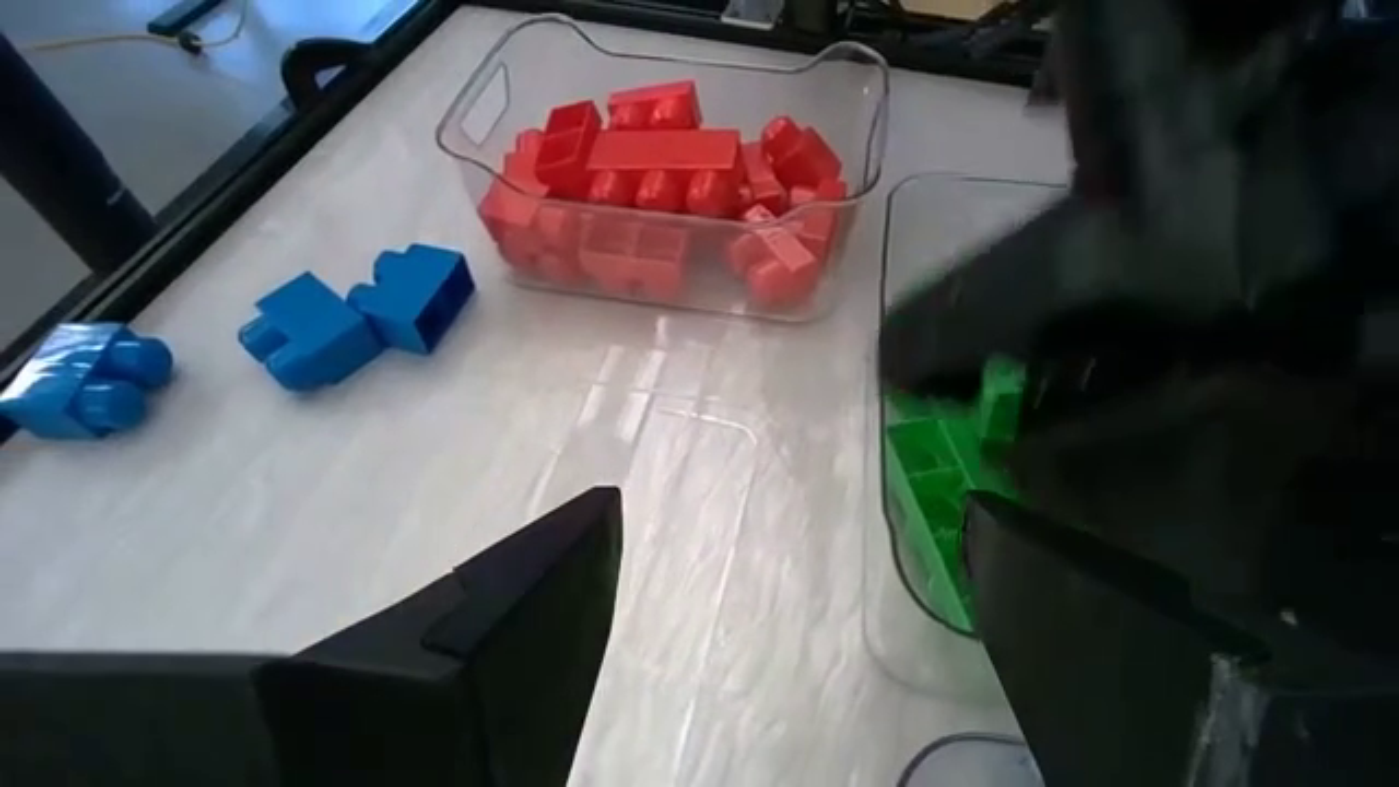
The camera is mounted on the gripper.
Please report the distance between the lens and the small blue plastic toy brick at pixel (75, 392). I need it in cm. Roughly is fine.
39 centimetres
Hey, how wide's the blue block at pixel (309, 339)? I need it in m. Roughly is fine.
0.07 metres
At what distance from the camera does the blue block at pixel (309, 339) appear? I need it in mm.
410 millimetres
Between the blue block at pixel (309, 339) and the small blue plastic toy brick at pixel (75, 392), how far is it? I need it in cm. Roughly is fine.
12 centimetres
